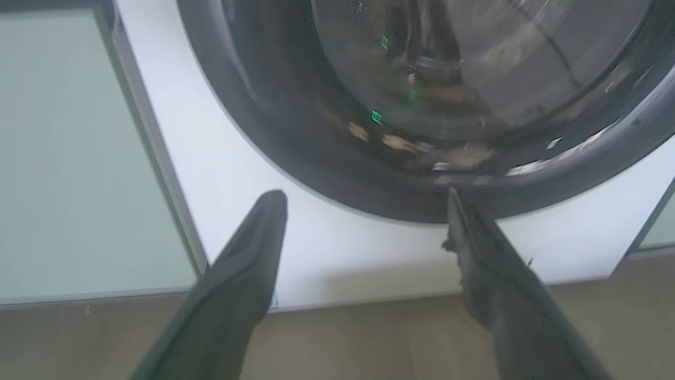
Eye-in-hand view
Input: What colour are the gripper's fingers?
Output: Dark grey
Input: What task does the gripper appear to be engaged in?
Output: The open, empty gripper appears to be positioned in front of a front-loading appliance, possibly to operate it.
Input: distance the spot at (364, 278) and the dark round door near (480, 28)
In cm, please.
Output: 37.1 centimetres
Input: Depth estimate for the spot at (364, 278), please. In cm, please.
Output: 59.4 centimetres
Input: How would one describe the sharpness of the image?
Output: The image is somewhat soft and blurry, with little fine detail.
